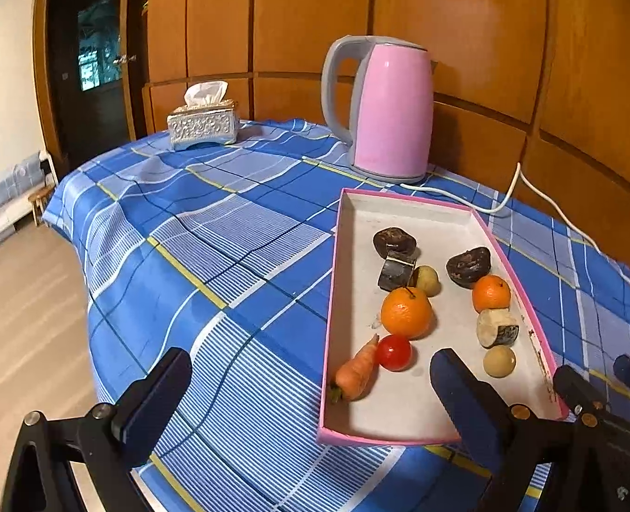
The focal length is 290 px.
The range from the camera to the spot at pixel 518,415 is 5.9 centimetres.
A string stretched from the spot at pixel 379,34 to the spot at pixel 121,189 would measure 62.5 centimetres.
When the spot at pixel 379,34 and the spot at pixel 334,494 are compared by distance to the camera, the closer is the spot at pixel 334,494.
The camera is separated from the spot at pixel 211,165 by 52.0 centimetres.
Measured in 3D, the distance from the spot at pixel 376,277 to the spot at pixel 518,415 is 21.6 centimetres.
Measured in 3D, the distance from the spot at pixel 334,494 to the spot at pixel 211,165 is 55.4 centimetres.
From the viewpoint of this photo, the spot at pixel 453,309 is 24.3 centimetres away.
